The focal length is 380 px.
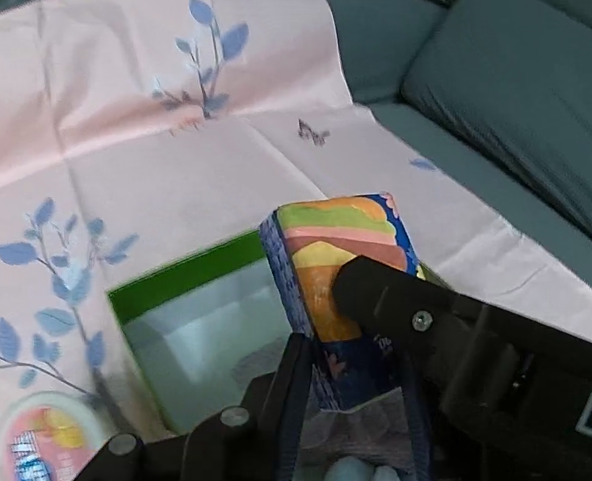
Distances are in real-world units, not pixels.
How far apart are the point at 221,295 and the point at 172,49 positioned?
1.176ft

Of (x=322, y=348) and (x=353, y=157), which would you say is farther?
(x=353, y=157)

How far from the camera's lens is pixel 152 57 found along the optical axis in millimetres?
443

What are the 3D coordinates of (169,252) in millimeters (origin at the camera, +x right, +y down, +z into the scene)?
(-113, 10, 326)

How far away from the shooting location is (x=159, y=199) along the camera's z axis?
0.375 metres

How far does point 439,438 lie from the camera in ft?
0.229

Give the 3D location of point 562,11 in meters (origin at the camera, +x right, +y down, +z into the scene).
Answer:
(0.507, -0.475, 0.519)

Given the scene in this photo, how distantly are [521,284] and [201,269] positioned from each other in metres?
0.345

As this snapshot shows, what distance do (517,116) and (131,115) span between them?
602 millimetres

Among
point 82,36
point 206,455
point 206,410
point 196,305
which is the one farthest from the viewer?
point 82,36

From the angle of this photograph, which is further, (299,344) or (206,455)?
(299,344)

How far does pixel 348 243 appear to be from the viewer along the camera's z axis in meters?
0.129

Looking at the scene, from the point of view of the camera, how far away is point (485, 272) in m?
0.380

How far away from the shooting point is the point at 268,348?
10.81 inches

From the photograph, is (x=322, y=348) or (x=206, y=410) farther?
(x=206, y=410)

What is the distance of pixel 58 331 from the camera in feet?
0.844

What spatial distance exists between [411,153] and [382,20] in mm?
322

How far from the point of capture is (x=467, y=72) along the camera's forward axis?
1.983 feet

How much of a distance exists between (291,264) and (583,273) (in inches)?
20.03

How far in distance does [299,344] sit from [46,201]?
37.9 cm

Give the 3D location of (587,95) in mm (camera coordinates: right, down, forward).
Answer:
(483, -257, 472)

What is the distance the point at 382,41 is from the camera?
66.4cm

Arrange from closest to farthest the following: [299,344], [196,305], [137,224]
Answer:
[299,344]
[196,305]
[137,224]
